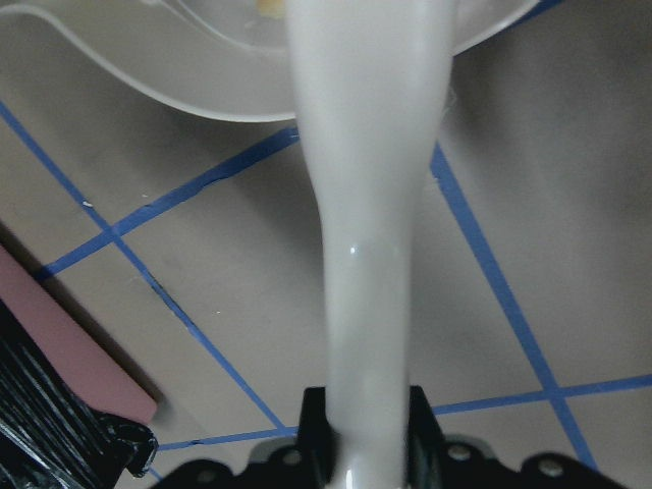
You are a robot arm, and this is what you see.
Of the surface at (228, 146) and the surface at (587, 173), which is a longer way from the camera?
=> surface at (228, 146)
How far does the camera sit from the surface at (484, 164) in cm? Number only.
=> 24.1
Find the distance between the surface at (622, 451) and the camera. Measure in cm. Number only.
=> 33.8
Find the distance between the surface at (228, 146) and the surface at (484, 164). Measure in cm. Number only.
=> 14.4
Does the surface at (191, 196) appear deeper in the image than the surface at (443, 442)?
=> Yes
